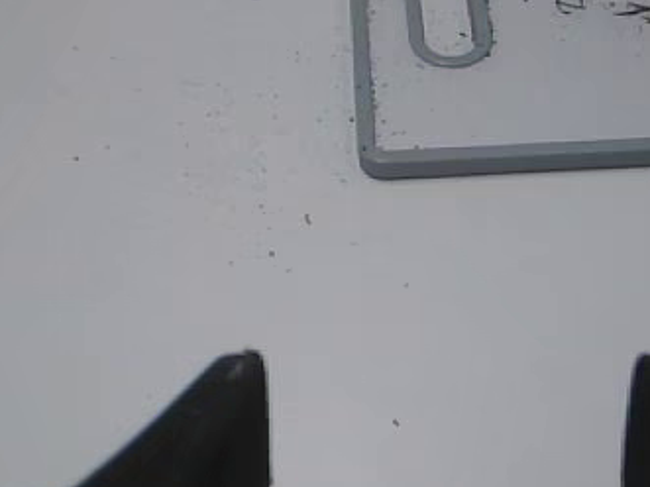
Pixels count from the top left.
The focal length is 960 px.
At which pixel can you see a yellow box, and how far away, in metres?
No yellow box visible.
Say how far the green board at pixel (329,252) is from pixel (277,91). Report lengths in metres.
No green board visible.
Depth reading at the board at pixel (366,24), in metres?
0.470
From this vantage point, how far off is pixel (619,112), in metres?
0.422
